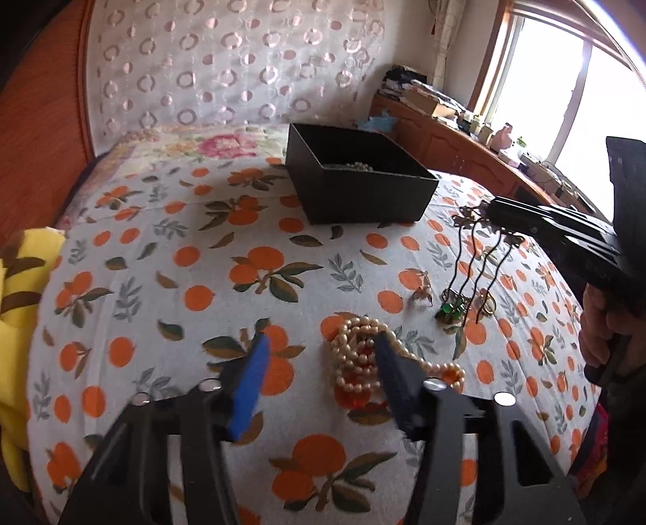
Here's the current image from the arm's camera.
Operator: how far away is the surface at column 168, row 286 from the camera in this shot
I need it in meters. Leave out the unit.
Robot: 0.150
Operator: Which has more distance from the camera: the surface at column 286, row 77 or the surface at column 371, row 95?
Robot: surface at column 371, row 95
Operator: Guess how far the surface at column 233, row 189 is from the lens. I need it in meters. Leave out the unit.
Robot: 0.236
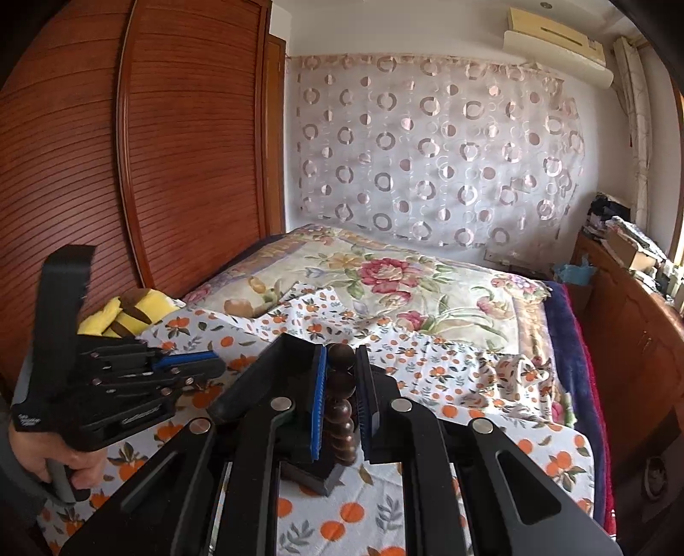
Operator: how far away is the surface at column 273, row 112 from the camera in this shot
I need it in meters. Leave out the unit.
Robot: 1.743
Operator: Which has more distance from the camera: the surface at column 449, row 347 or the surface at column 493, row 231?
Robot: surface at column 493, row 231
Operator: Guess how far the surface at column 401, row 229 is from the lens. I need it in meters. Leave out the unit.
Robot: 2.002
